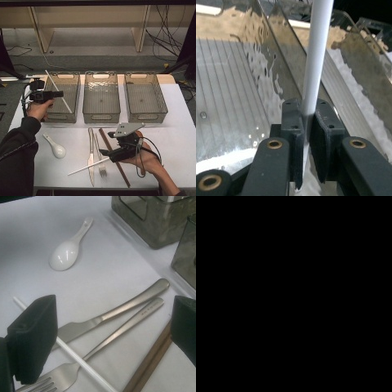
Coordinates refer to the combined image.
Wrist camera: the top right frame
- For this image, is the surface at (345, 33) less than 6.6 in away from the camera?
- No.
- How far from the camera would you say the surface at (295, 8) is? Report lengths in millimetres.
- ~289 mm.
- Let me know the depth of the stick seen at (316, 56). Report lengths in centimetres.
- ~7.8 cm.
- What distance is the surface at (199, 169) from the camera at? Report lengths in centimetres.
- ~17.4 cm.
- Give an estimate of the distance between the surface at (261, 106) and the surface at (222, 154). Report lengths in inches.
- ~3.0 in.
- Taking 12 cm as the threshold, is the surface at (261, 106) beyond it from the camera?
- Yes.
